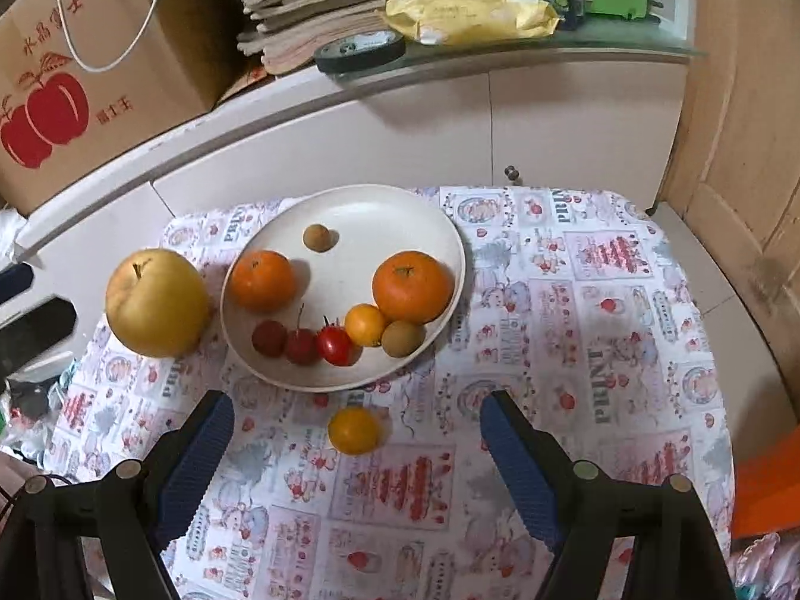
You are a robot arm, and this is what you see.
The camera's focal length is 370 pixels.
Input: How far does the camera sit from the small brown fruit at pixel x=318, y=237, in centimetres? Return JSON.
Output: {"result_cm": 31.0}
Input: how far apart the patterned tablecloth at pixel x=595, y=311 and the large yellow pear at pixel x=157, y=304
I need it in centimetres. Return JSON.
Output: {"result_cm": 32.2}
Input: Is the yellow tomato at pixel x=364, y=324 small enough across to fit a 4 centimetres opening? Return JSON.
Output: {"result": true}
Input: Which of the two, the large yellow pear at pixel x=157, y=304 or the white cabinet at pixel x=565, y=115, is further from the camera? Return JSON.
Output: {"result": "white cabinet"}
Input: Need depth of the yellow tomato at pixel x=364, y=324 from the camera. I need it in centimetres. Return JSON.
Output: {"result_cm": 23.9}
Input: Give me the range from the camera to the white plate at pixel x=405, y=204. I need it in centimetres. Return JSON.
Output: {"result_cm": 30.8}
